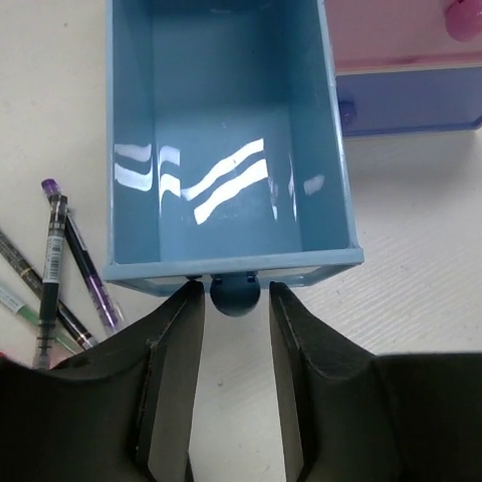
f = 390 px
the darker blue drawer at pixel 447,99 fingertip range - 0.202 meters
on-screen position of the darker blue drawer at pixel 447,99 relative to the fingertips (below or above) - above
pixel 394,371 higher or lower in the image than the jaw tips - lower
